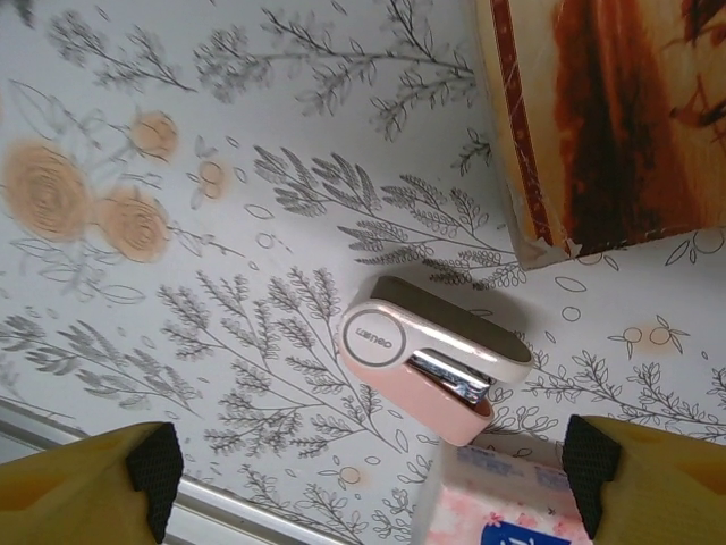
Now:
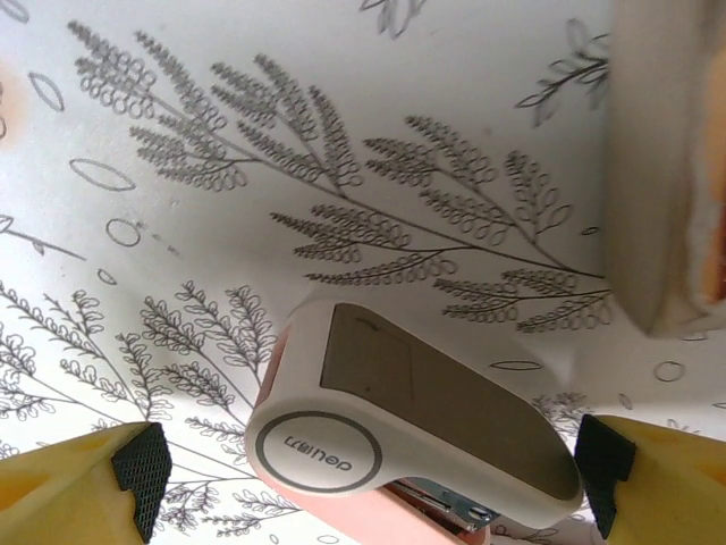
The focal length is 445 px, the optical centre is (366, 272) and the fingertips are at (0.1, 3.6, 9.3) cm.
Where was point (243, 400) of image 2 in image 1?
[320, 343]
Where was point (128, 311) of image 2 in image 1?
[262, 286]
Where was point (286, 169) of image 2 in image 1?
[345, 204]
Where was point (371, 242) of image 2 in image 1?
[387, 239]
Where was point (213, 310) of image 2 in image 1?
[306, 283]
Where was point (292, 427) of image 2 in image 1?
[359, 321]
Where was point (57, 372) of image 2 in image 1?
[218, 327]
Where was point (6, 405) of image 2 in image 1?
[187, 351]
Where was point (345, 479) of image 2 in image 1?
[389, 355]
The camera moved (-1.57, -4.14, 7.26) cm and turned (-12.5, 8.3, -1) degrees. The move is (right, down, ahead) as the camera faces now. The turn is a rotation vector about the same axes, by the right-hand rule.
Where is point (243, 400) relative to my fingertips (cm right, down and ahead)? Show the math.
Same point in image 1: (320, 343)
Lens distortion: small
With the camera's turn undone = (320, 343) rotated by (12.5, -8.3, 1) degrees = (254, 244)
Parallax in y = 244 - 400 = -156 px
Pixels from centre = 244 - 272 = -28 px
Depth = (focal length · move down - pixels from centre · move ahead) / parallax = (445 · (-4.14) - (-28) · 7.26) / (-156) = (-1842.3 - (-203.28)) / (-156) = -1639.02 / (-156) = 10.5 cm
Right of the camera = (x - centre x) · depth / focal length = (243 - 366) · 10.5 / 445 = -2.9 cm
Down from the camera = (y - centre y) · depth / focal length = (400 - 272) · 10.5 / 445 = 3.0 cm
From the fingertips = (right, down, depth) - fingertips = (-2.9, 3.0, 10.5) - (0.1, 3.6, 9.3) = (-3.0, -0.6, 1.2) cm
Between the fingers? maybe
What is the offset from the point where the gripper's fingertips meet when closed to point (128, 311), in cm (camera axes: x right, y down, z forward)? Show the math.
Same point in image 1: (262, 286)
Lens distortion: small
With the camera's turn undone = (262, 286) rotated by (12.5, -8.3, 1) degrees = (189, 184)
Parallax in y = 184 - 311 = -127 px
Pixels from centre = 184 - 272 = -88 px
Depth = (focal length · move down - pixels from centre · move ahead) / parallax = (445 · (-4.14) - (-88) · 7.26) / (-127) = (-1842.3 - (-638.88)) / (-127) = -1203.42 / (-127) = 9.5 cm
Right of the camera = (x - centre x) · depth / focal length = (128 - 366) · 9.5 / 445 = -5.1 cm
Down from the camera = (y - centre y) · depth / focal length = (311 - 272) · 9.5 / 445 = 0.8 cm
From the fingertips = (right, down, depth) - fingertips = (-5.1, 0.8, 9.5) - (0.1, 3.6, 9.3) = (-5.2, -2.8, 0.2) cm
Between the fingers? no
